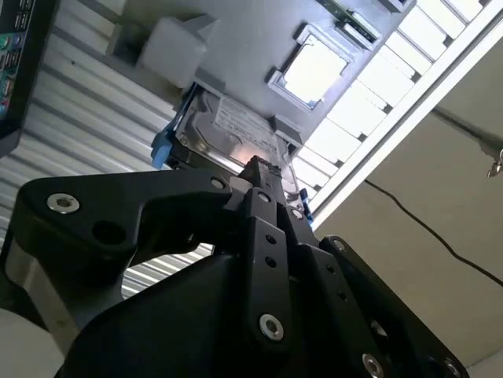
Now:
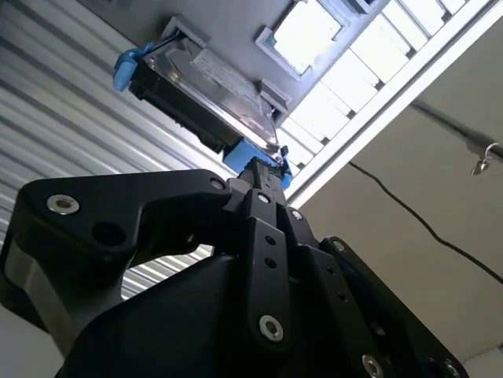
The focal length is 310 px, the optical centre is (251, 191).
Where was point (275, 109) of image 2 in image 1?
[290, 143]
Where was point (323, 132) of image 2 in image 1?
[337, 156]
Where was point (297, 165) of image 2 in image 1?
[313, 187]
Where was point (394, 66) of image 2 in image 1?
[401, 90]
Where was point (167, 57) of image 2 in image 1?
[193, 127]
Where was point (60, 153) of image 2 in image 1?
hidden
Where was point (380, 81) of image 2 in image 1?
[387, 105]
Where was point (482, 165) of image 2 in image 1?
[498, 167]
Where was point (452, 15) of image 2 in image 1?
[453, 39]
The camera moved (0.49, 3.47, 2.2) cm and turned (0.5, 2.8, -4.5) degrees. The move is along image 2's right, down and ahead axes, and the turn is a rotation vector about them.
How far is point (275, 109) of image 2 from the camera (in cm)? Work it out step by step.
Match in image 1: (290, 143)
Lens distortion: small
Without the rotation = (290, 143) rotated by (-0.5, -2.8, 4.5) degrees = (278, 149)
Shift in y = 149 - 109 = 40 px
Pixels from centre = 149 - 191 = -42 px
Depth = (focal length * move down - pixels from centre * move ahead) / shift = (310 * 3.47 - (-42) * 2.2) / 40 = (1075.7 - (-92.4)) / 40 = 1168.1 / 40 = 29.2 cm
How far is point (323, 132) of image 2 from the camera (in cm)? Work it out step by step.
Match in image 1: (337, 156)
Lens distortion: small
Without the rotation = (337, 156) rotated by (-0.5, -2.8, 4.5) degrees = (323, 165)
Shift in y = 165 - 132 = 33 px
Pixels from centre = 165 - 191 = -26 px
Depth = (focal length * move down - pixels from centre * move ahead) / shift = (310 * 3.47 - (-26) * 2.2) / 33 = (1075.7 - (-57.2)) / 33 = 1132.9 / 33 = 34.3 cm
